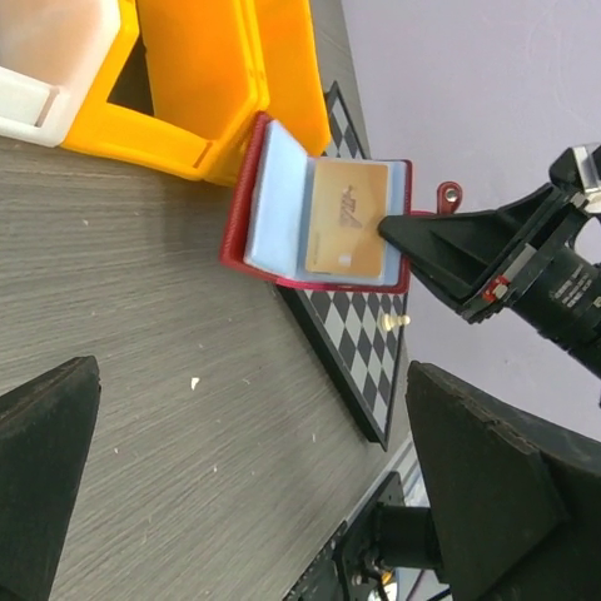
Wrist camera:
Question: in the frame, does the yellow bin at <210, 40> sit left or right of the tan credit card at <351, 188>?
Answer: left

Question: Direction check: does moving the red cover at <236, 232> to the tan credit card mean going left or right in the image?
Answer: right

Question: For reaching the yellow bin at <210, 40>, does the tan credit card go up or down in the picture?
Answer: up

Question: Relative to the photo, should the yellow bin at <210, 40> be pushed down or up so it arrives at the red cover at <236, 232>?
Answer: down

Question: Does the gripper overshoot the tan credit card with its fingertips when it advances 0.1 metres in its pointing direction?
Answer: no

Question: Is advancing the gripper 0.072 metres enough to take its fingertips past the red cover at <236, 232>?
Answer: no

